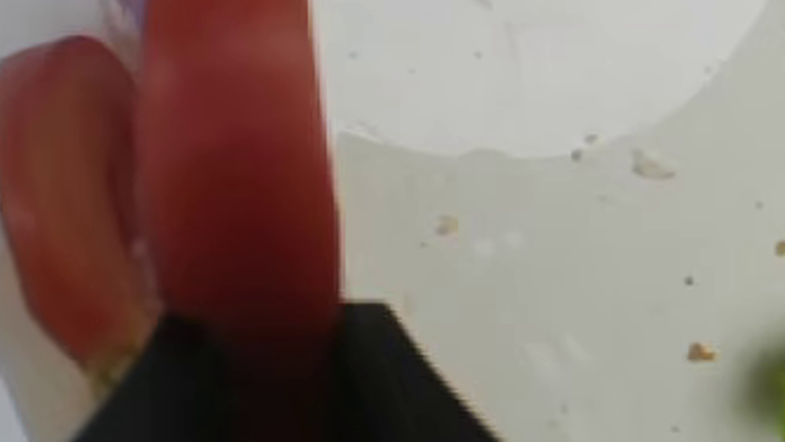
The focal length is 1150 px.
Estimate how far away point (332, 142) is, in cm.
23.3
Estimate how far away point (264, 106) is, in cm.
9.7
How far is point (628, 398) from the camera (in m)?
0.261
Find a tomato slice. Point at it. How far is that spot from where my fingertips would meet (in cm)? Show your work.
Where the fingertips would meet: pixel (283, 383), depth ≈ 12.1 cm
Tomato slice: pixel (64, 92), depth ≈ 17.4 cm
Forward = object depth - fingertip depth = 17.4 - 12.1 = 5.3 cm
Right of the fingertips ≈ -3.3 cm
Down from the fingertips ≈ -3.2 cm
Straight-line distance = sqrt(forward^2 + right^2 + down^2) = sqrt(5.3^2 + (-3.3)^2 + (-3.2)^2) = 7.0 cm
